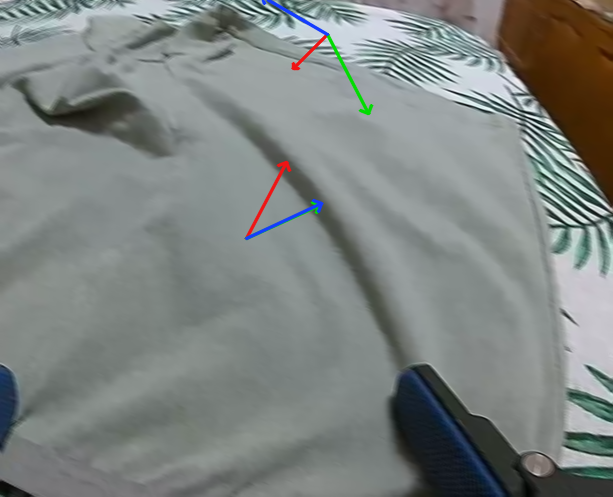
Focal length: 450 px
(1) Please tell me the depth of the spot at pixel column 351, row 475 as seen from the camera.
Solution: around 11.2 cm
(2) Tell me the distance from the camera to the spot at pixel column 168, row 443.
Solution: around 10.9 cm
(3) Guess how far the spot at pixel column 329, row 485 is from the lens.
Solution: around 10.9 cm
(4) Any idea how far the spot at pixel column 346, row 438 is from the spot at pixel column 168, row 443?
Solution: around 4.8 cm
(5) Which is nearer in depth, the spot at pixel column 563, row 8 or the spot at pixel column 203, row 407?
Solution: the spot at pixel column 203, row 407
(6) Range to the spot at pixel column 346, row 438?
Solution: around 12.0 cm
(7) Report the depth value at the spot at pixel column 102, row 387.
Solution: around 11.6 cm
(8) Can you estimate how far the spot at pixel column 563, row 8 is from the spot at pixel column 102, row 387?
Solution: around 203.2 cm
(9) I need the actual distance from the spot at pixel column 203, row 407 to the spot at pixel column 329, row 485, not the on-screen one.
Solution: around 4.1 cm
